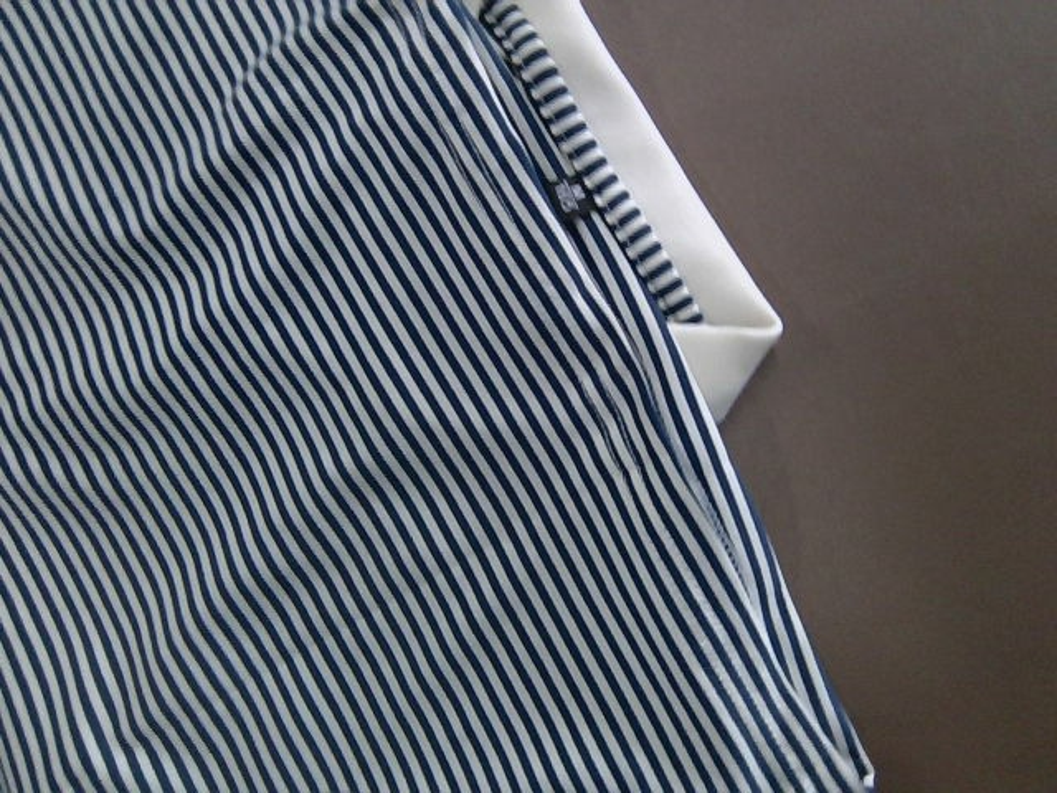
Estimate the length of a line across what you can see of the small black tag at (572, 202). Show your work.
True span ≈ 1.3 cm
Edge pixels: (564, 178), (577, 217)
Span in pixels = √((577 - 564)² + (217 - 178)²) = 41 px
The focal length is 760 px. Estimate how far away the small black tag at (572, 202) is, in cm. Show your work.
Depth = focal length · true span / span in pixels = 760 · 1.3 / 41 = 24.1 cm
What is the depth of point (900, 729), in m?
0.248
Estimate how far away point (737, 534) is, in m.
0.243
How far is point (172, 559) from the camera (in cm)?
26.3
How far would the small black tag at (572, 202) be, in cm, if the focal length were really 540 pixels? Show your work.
Depth = focal length · true span / span in pixels = 540 · 1.3 / 41 = 17.1 cm
